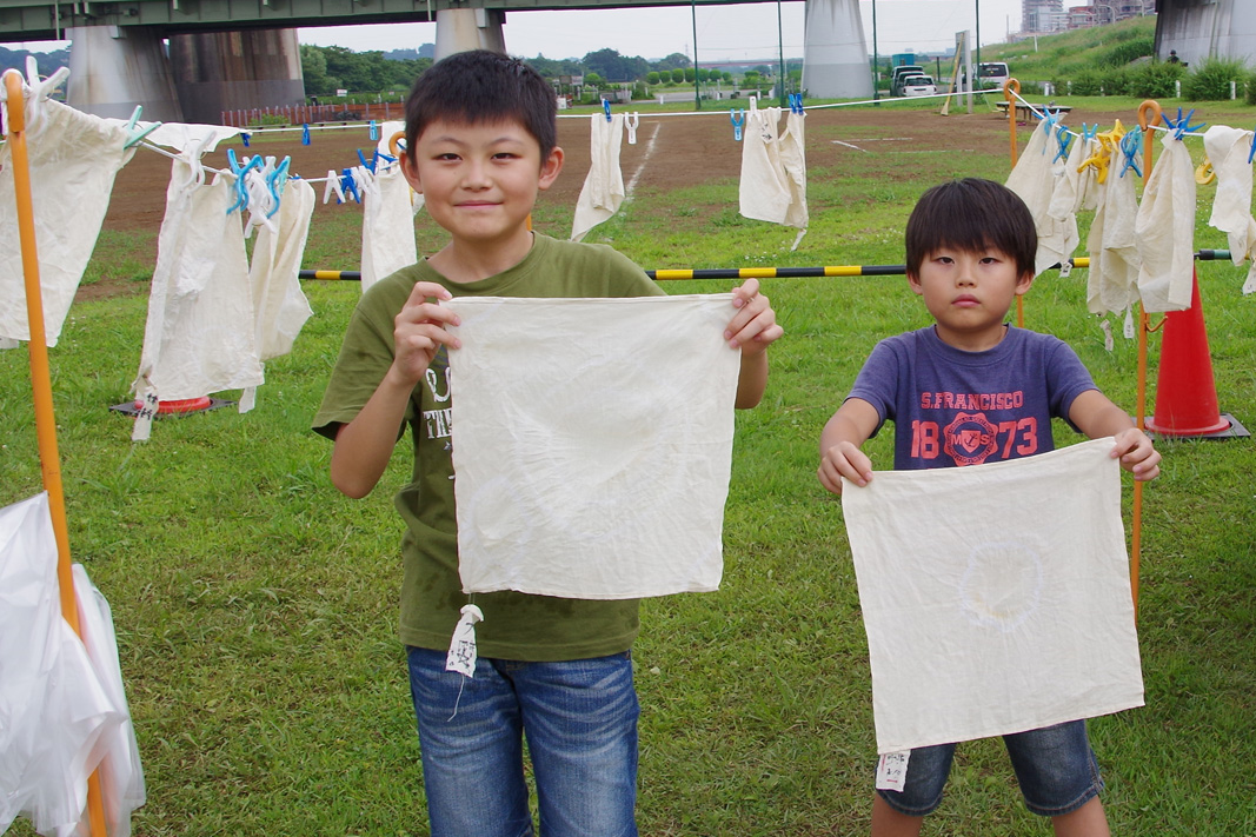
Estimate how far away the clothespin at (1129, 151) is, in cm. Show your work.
Edge pixels: (1137, 126), (1137, 176)
Physical span ≈ 16.0 cm
Apparent span = 176 - 126 = 50 px
Focal length ≈ 1140 px
Distance from the camera = focal length * physical span / apparent span = 1140 * 16.0 / 50 = 364.8 cm
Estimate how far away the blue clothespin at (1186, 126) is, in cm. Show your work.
Edge pixels: (1173, 137), (1205, 122)
Physical span ≈ 10.0 cm
Apparent span = sqrt((1205 - 1173)^2 + (137 - 122)^2) = 35 px
Distance from the camera = focal length * physical span / apparent span = 1140 * 10.0 / 35 = 325.7 cm
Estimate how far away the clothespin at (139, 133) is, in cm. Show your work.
Edge pixels: (124, 150), (158, 121)
Physical span ≈ 9.9 cm
Apparent span = sqrt((158 - 124)^2 + (150 - 121)^2) = 45 px
Distance from the camera = focal length * physical span / apparent span = 1140 * 9.9 / 45 = 250.8 cm
